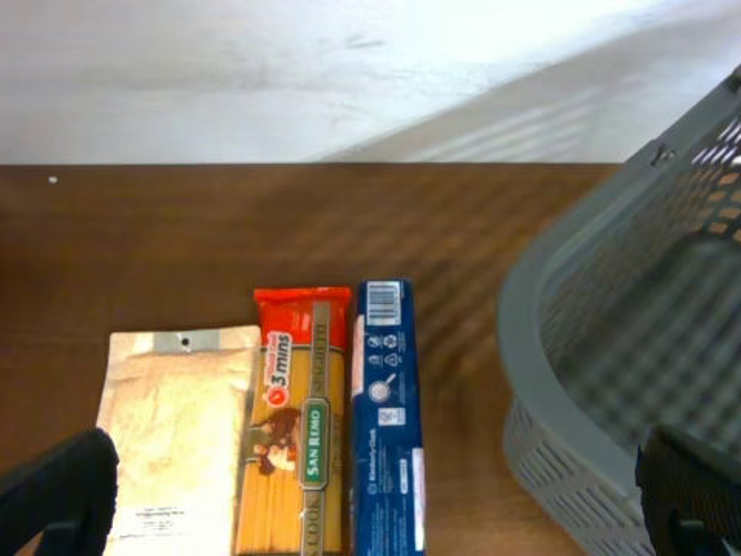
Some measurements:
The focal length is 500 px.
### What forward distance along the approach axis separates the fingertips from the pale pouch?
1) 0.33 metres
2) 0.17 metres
1

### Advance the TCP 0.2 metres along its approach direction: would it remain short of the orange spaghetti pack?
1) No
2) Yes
2

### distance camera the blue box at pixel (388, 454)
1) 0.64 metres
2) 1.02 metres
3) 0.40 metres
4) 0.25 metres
3

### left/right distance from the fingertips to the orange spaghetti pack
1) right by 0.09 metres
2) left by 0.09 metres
2

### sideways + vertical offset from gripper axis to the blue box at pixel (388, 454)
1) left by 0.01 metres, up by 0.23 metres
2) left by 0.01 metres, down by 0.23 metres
2

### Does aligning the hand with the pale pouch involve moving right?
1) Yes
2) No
2

